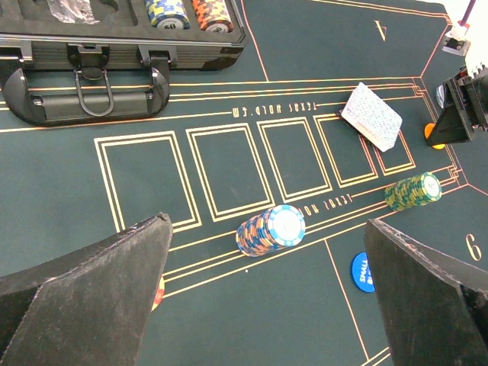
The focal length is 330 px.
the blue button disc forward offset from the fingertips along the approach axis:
0.098 m
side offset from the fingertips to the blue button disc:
0.109 m to the right
